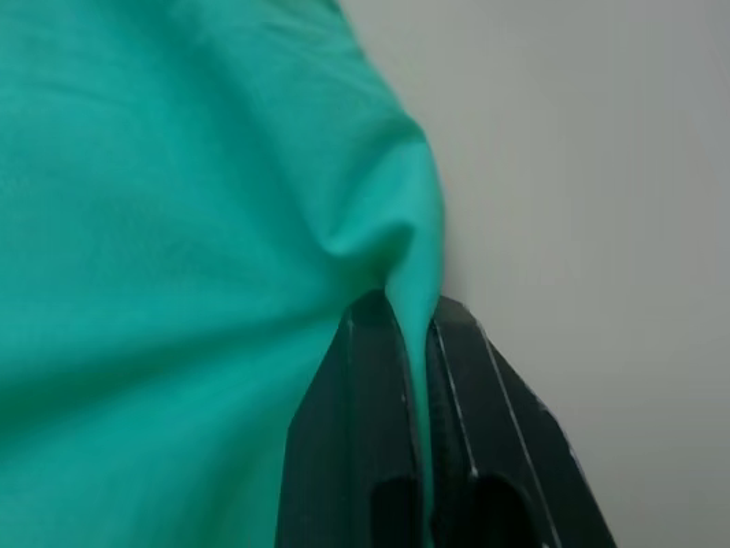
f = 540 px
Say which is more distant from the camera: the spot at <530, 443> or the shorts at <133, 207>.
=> the shorts at <133, 207>
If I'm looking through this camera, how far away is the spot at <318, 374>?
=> about 71 mm
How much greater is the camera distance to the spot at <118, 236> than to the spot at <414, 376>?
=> about 24 mm
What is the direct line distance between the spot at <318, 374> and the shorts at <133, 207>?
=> about 51 mm
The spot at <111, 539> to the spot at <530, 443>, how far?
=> about 56 mm
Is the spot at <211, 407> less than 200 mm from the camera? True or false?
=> true
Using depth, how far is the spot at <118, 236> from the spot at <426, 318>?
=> about 58 mm
